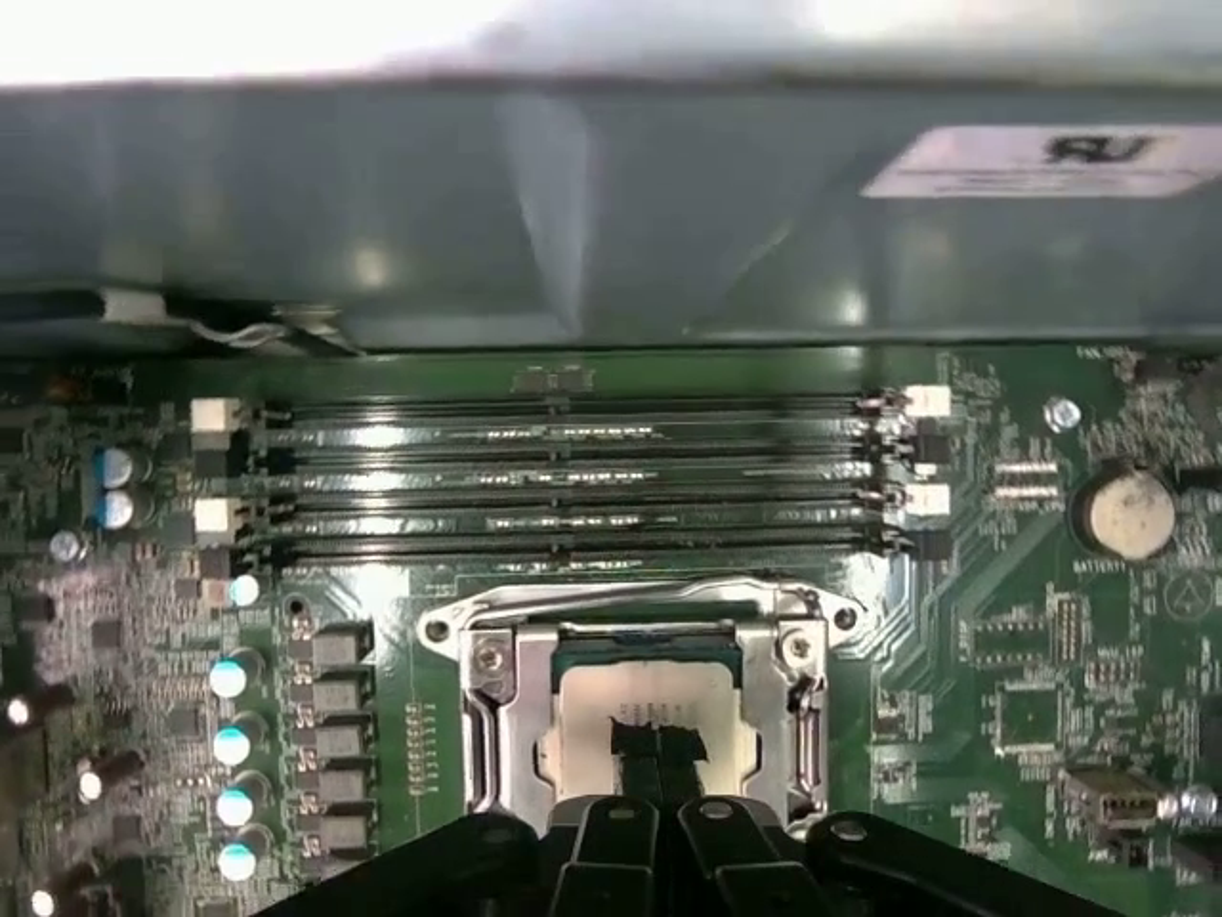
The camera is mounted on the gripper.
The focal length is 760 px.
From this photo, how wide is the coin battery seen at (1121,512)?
0.9 inches
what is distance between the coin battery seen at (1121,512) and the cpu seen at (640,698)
4.7 inches
